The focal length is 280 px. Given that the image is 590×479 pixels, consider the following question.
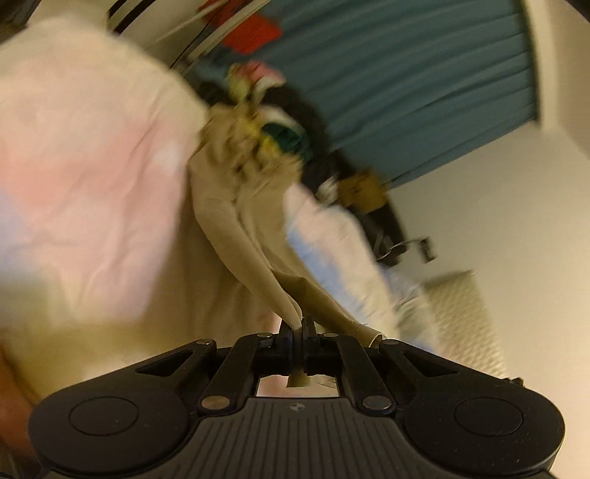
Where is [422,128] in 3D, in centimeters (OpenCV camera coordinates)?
(88.3, -92.8, 166.5)

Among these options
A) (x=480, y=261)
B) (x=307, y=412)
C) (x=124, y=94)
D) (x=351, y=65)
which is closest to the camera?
(x=307, y=412)

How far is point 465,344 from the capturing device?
128.6cm

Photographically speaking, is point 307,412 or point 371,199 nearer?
point 307,412

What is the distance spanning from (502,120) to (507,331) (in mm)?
1627

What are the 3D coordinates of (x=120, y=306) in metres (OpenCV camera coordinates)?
(-0.181, 0.050, 0.231)

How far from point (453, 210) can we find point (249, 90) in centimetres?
158.6

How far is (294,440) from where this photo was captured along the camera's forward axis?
48mm

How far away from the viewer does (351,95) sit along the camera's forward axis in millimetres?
1433

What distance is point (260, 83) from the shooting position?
1.063 metres

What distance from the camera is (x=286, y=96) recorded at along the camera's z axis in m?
1.058

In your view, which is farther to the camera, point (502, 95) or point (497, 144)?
point (497, 144)

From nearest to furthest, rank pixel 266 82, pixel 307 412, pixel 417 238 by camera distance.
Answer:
pixel 307 412 < pixel 266 82 < pixel 417 238

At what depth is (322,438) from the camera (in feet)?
0.161

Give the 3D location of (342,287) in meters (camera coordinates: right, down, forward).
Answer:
(0.120, 0.082, 0.750)

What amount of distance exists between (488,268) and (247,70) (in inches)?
71.33

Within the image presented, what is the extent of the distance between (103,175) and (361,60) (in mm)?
1541

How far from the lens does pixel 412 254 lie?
1852mm

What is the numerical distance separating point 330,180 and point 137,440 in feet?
5.192

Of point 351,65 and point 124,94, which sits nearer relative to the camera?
point 124,94

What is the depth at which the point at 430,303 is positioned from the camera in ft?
4.947

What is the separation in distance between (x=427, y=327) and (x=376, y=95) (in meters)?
1.357

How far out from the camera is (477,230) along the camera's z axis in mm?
1618
